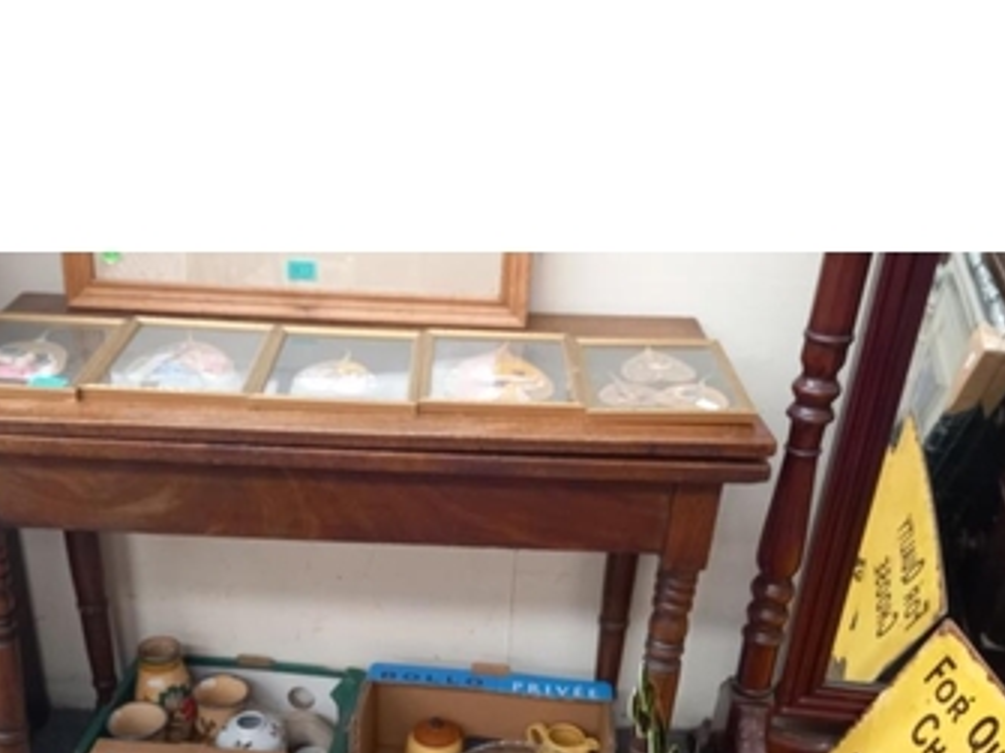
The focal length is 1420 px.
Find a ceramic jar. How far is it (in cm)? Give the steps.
Pixel: (166, 685)
Edges: (151, 640), (187, 739)
Apparent span = √((187 − 151)² + (739 − 640)²) = 105 px
Physical span ≈ 13.5 cm
Depth = focal length × physical span ÷ apparent span = 1420 × 13.5 ÷ 105 = 182.6 cm
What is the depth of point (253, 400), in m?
1.38
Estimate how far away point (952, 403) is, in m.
1.55
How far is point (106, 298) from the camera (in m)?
1.58
